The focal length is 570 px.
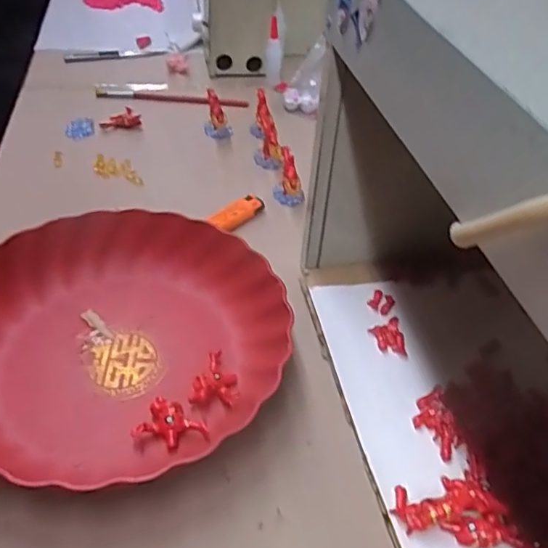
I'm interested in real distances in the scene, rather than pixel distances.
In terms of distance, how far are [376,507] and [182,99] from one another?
2.004 feet

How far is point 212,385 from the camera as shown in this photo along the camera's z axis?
416 millimetres

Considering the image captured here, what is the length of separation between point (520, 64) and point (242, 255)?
0.27 metres

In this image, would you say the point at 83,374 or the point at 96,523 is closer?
the point at 96,523

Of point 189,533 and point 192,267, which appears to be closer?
point 189,533

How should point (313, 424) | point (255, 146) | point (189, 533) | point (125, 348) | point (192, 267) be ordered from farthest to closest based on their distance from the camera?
point (255, 146), point (192, 267), point (125, 348), point (313, 424), point (189, 533)

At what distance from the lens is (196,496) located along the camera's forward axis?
14.50 inches

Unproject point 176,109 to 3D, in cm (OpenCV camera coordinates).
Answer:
(-13.4, -22.6, 77.8)

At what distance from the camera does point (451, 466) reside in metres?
0.37

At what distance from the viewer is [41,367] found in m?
0.44

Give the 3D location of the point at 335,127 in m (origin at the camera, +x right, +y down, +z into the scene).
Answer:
(0.046, -0.109, 0.418)

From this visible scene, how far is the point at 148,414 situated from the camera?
1.325 feet

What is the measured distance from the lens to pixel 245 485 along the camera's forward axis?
0.37 meters

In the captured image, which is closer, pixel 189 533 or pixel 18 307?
pixel 189 533

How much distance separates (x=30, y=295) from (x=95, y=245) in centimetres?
6.5

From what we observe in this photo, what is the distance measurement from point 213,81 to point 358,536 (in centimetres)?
66.9

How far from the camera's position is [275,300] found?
444 millimetres

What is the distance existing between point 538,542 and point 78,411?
1.004 ft

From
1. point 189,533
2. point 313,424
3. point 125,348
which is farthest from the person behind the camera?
point 125,348

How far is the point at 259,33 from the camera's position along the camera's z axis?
770 mm

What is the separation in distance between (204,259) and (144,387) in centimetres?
12.5

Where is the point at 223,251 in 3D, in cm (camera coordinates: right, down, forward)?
(-4.4, -2.0, 49.3)

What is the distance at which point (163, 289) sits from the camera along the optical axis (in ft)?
1.62
